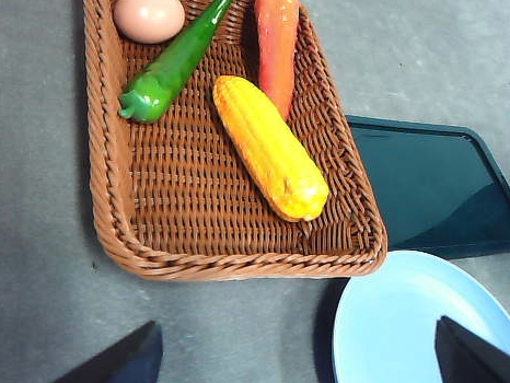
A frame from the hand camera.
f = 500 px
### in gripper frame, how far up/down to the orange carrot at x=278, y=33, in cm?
up by 6.6 centimeters

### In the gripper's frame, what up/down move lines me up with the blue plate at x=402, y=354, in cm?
down by 16.8 centimeters

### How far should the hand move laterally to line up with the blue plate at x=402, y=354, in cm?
right by 7.8 centimeters

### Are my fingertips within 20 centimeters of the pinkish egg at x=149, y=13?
no

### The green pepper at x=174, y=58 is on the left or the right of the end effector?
left

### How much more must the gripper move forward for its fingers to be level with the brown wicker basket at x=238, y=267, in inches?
6.0 inches

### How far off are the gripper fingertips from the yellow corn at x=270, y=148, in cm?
25.8 centimeters

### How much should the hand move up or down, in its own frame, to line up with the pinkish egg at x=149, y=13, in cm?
up by 8.0 centimeters

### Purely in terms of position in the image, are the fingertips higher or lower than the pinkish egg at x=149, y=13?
lower

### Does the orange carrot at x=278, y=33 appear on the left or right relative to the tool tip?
left

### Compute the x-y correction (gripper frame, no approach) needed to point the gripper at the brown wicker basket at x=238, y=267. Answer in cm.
left by 3.7 centimeters, down by 5.9 centimeters

